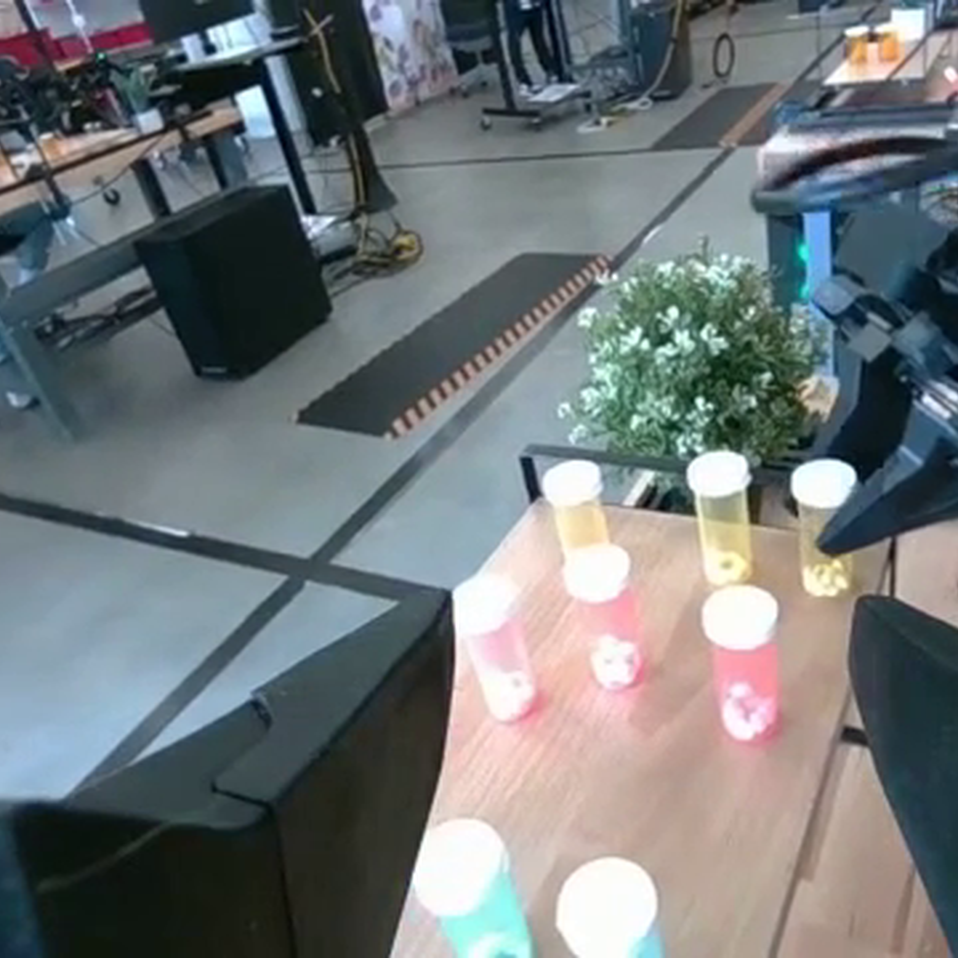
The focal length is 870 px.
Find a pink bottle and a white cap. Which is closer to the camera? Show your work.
Pink bottle: pixel (600, 568), depth ≈ 35.0 cm
White cap: pixel (605, 903), depth ≈ 23.0 cm
Depths: 23.0 < 35.0
Closer to the camera: white cap
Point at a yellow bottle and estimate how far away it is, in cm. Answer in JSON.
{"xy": [719, 475], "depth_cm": 39.6}
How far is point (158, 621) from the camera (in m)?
2.11
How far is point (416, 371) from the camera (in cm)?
302.9
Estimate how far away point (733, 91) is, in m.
5.55
